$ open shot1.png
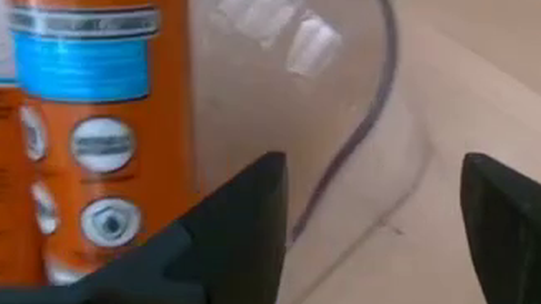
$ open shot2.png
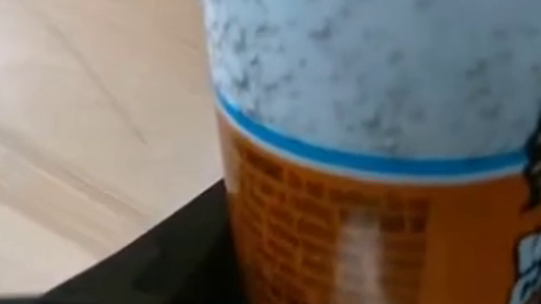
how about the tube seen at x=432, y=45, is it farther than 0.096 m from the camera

no

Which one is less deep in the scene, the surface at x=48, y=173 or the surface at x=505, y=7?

the surface at x=505, y=7

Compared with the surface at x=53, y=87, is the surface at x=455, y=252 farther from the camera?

no

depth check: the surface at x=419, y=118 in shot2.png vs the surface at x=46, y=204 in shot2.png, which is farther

the surface at x=46, y=204 in shot2.png

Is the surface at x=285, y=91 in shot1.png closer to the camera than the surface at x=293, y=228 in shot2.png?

no

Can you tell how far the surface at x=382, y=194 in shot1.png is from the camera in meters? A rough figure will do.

about 0.21 m

